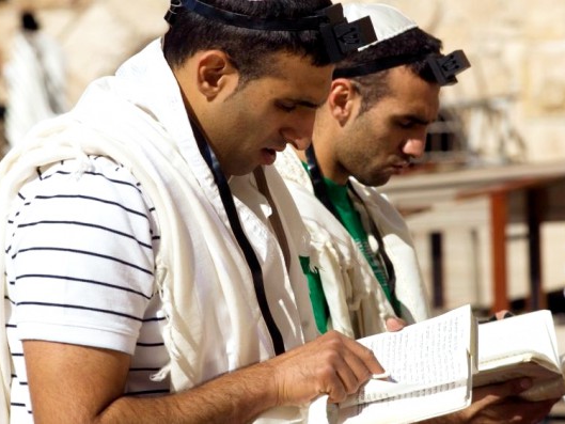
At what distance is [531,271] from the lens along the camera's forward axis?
925cm

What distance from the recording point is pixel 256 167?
11.4 ft

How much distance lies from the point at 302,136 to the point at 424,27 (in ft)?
33.9

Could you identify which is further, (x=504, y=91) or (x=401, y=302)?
(x=504, y=91)

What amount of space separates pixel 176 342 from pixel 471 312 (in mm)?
561

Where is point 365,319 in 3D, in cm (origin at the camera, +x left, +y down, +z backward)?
(-18, 23, -440)

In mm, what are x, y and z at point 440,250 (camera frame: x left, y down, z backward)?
(-931, 226, -12075)

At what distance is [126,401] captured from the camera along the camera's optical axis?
292cm

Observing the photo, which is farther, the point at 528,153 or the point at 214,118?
the point at 528,153

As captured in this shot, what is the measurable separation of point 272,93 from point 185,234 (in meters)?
0.33

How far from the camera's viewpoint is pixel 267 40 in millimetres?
3217

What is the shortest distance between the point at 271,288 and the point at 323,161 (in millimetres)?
1373

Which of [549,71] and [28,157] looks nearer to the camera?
[28,157]

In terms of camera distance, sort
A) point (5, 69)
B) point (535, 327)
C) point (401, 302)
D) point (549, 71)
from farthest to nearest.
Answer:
1. point (5, 69)
2. point (549, 71)
3. point (401, 302)
4. point (535, 327)

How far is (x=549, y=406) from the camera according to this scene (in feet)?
12.9

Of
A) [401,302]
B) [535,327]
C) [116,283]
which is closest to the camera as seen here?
[116,283]

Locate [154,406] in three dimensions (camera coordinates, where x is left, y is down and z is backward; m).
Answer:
(0.18, 0.28, -2.95)

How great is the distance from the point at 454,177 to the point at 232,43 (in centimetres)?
683

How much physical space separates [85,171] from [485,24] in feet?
35.3

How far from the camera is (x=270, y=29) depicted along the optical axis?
10.6ft

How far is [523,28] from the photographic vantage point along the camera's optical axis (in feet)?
43.9

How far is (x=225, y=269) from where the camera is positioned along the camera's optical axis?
311 centimetres

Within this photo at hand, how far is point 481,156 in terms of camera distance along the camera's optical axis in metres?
13.8
